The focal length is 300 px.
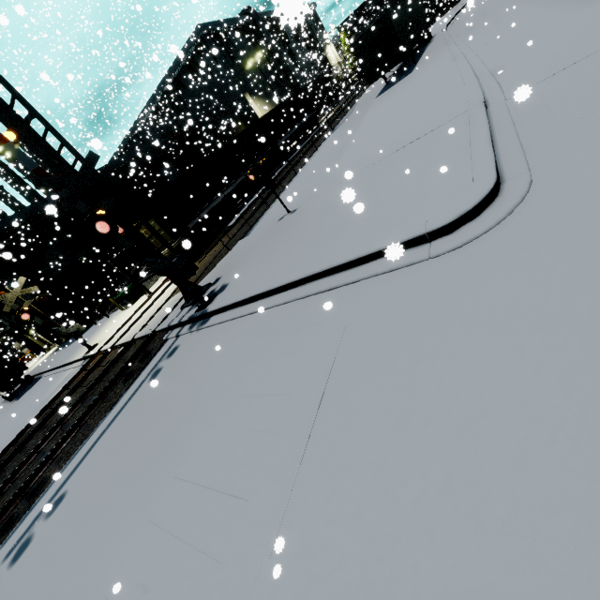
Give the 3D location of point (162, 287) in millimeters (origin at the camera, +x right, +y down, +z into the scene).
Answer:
(-8348, -769, 18234)

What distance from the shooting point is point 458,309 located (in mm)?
3645

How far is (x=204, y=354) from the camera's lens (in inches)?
293

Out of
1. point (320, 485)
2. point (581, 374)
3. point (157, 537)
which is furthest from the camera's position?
point (157, 537)

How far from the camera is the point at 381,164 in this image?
9023 mm

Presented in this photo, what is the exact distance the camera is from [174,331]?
33.9 feet

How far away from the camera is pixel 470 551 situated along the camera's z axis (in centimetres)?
208

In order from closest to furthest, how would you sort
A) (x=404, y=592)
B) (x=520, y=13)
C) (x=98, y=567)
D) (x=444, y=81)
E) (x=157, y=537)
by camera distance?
(x=404, y=592) → (x=157, y=537) → (x=98, y=567) → (x=444, y=81) → (x=520, y=13)

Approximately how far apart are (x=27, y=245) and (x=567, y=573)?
36.2m

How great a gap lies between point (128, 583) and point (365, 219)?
23.2 feet

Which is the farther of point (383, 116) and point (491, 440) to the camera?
point (383, 116)

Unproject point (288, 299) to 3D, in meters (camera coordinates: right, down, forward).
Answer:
(-0.26, -0.01, 6.63)

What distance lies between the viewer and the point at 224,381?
589 cm

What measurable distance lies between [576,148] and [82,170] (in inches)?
403

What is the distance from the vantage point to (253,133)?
25.3m

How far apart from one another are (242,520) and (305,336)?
9.02 feet

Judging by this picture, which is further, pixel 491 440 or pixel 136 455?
pixel 136 455

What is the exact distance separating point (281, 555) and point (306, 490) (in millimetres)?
571

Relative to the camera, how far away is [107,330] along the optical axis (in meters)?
18.2

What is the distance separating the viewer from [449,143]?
6918 mm

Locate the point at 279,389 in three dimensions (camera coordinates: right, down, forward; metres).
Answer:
(-0.31, 1.39, 4.65)

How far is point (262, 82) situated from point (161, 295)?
3914 centimetres

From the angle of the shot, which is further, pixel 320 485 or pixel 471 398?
pixel 320 485
